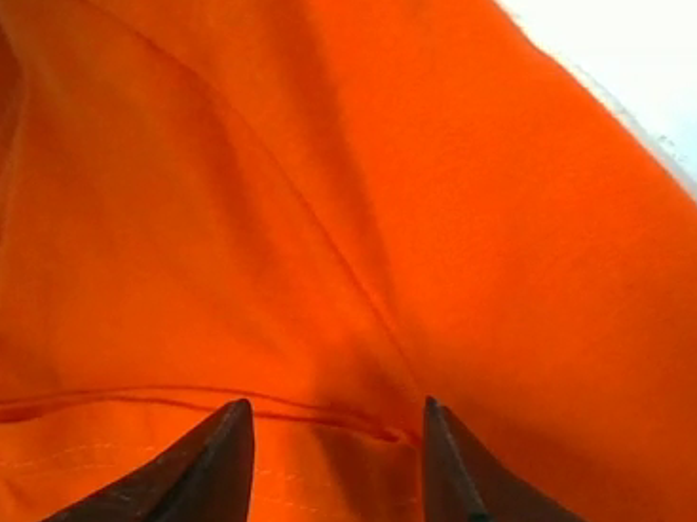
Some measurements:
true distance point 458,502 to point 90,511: 45 mm
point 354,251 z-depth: 169 mm
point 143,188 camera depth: 178 mm
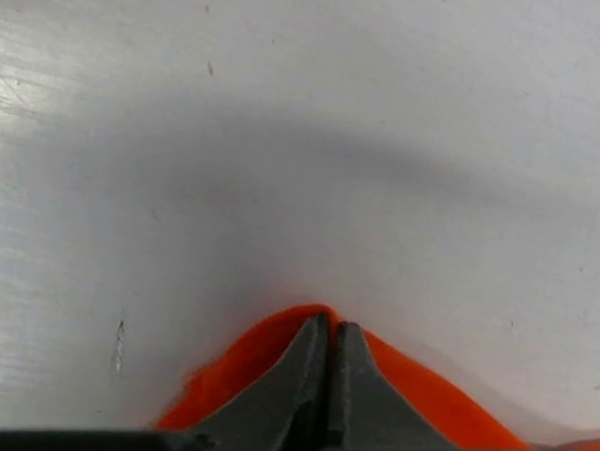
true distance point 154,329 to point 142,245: 21 mm
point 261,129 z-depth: 154 mm
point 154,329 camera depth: 150 mm
